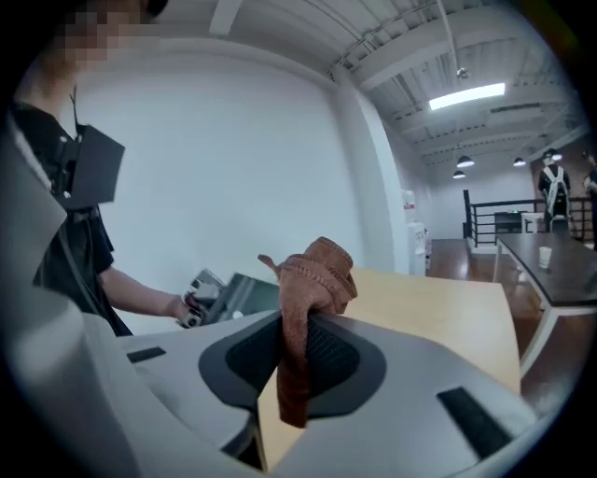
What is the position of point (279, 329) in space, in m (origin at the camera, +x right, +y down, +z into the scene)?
(-0.013, 0.064, 0.089)

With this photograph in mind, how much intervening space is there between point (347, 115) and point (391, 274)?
5.375 ft

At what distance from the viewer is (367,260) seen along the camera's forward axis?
54.90 inches

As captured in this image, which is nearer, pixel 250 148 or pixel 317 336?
pixel 317 336

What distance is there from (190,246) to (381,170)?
1.606 meters

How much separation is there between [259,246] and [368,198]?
1.163 meters

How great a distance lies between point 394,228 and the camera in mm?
1223

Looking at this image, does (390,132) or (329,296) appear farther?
(390,132)

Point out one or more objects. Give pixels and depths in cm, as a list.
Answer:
- cloth [312, 275]: 9.5 cm
- calculator [249, 291]: 17.2 cm

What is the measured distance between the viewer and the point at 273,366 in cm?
8.1

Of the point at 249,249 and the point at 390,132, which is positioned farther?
the point at 390,132

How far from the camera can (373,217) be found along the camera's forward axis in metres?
1.310

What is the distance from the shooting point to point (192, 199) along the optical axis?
600mm

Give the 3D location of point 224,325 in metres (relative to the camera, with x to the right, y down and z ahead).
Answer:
(-0.044, 0.052, 0.071)

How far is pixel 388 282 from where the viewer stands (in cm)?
64.7

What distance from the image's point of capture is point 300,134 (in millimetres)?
979

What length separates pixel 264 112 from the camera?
0.807 meters

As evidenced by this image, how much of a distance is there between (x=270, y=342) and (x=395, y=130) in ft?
13.617
